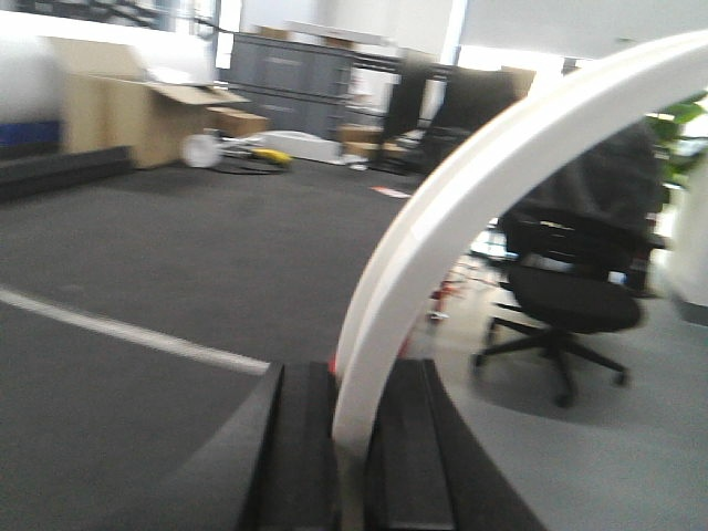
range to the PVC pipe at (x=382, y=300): 0.09 meters
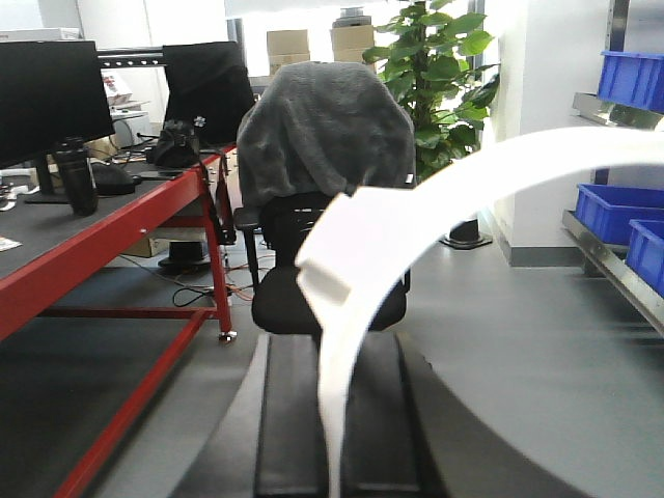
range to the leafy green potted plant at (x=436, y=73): 2.57 meters
